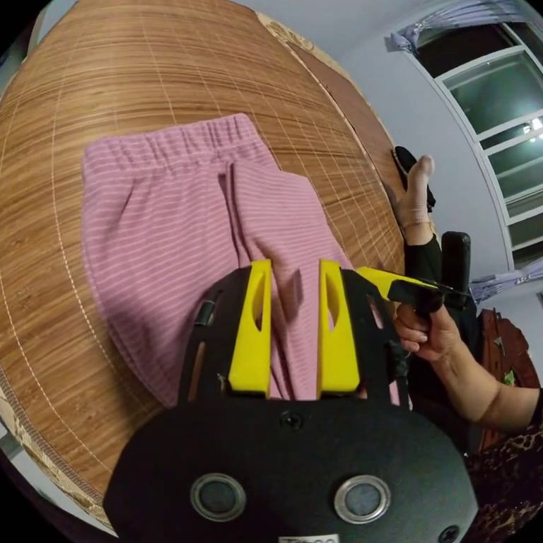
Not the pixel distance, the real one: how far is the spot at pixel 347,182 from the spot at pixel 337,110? 32.0cm
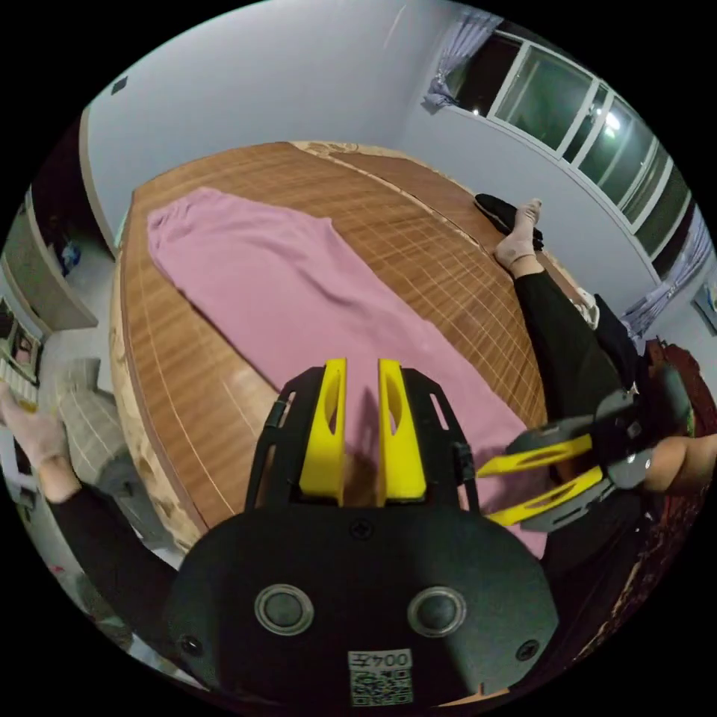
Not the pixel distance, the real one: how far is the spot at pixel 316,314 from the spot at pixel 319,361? 6.4cm
